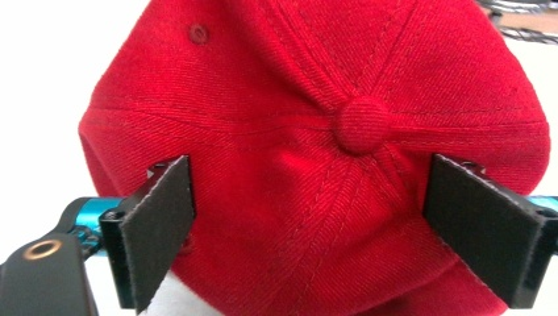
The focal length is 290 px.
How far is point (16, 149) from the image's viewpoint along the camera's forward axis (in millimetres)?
194

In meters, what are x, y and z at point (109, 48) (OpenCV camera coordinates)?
(-0.183, -0.118, 0.307)

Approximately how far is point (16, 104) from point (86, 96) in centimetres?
5.1

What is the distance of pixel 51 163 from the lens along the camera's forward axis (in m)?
0.185

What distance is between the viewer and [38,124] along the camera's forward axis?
213mm

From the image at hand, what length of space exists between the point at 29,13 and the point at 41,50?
5.23 inches

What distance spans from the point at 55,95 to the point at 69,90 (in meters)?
0.011

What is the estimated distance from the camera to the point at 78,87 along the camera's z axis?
0.250 m

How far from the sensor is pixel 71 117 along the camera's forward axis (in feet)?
0.720

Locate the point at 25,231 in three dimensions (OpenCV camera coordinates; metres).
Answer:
(-0.133, 0.039, 0.149)

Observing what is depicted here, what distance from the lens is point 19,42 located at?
12.30 inches

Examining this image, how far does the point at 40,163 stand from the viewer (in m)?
0.185

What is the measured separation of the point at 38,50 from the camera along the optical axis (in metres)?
0.299

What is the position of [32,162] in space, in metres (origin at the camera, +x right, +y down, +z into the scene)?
(-0.161, 0.003, 0.185)

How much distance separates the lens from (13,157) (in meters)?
0.189
